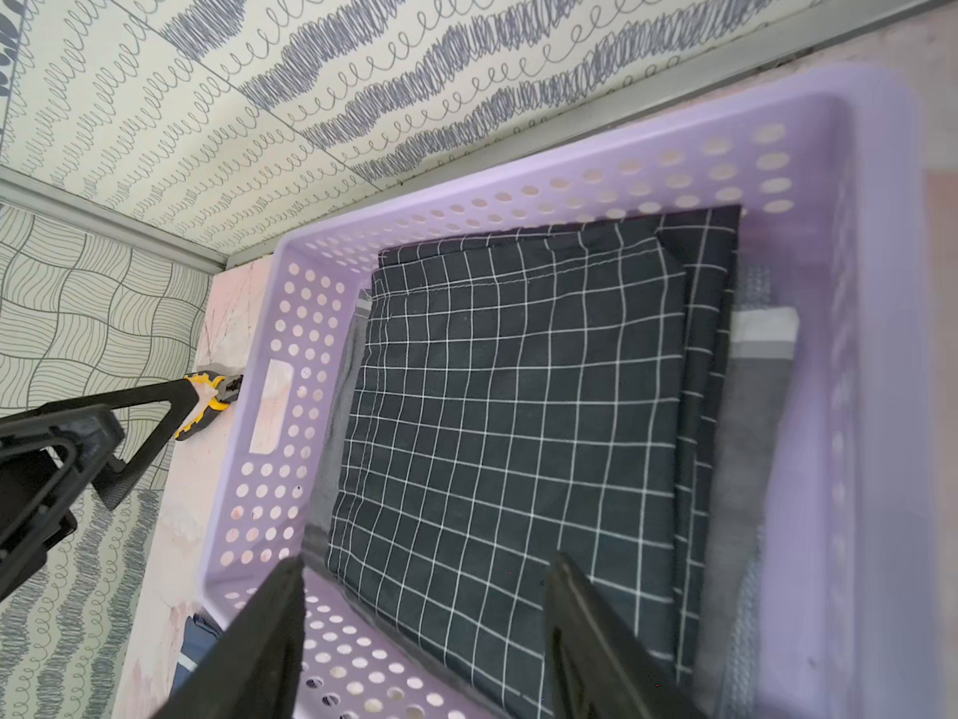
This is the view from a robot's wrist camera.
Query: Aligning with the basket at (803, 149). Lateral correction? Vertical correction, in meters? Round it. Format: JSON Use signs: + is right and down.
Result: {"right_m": 0.13, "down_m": -0.08}
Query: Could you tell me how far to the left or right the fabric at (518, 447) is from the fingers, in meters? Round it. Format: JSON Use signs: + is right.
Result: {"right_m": 0.05}
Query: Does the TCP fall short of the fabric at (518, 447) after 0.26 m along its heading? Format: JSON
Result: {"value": false}
